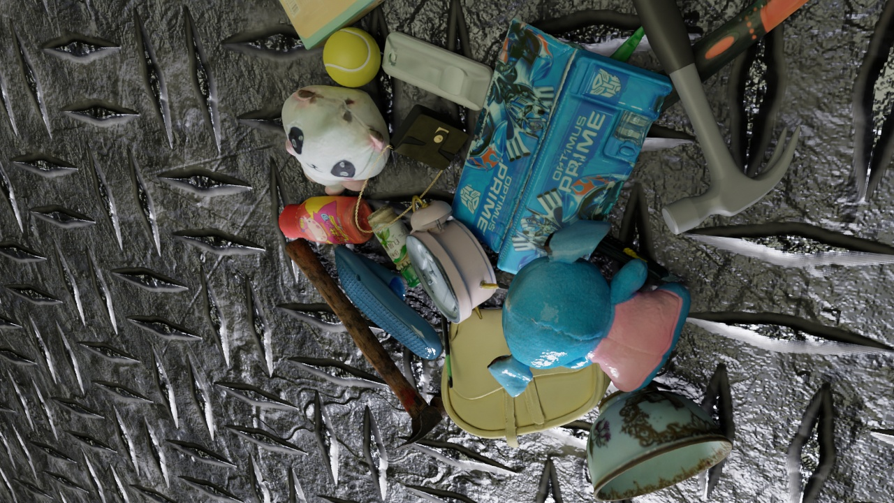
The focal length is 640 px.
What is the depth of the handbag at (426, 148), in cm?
75.0
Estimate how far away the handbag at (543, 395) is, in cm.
78.3
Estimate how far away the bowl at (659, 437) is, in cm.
72.5
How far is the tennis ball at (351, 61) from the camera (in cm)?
73.0
